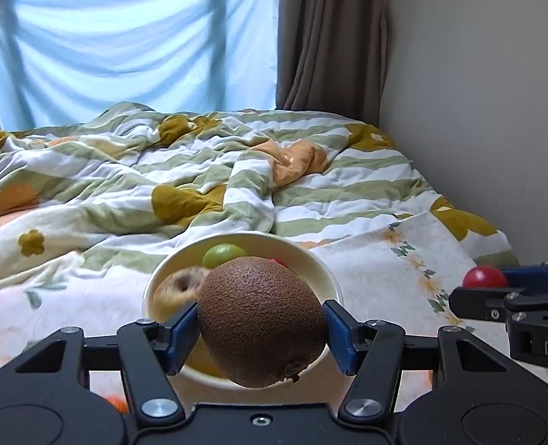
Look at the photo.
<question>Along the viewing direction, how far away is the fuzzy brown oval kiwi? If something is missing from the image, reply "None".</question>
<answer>118 mm</answer>
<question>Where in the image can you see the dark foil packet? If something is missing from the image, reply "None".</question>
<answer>None</answer>
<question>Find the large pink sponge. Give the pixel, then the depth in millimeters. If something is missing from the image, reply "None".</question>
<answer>None</answer>
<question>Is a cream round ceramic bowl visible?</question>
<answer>Yes</answer>
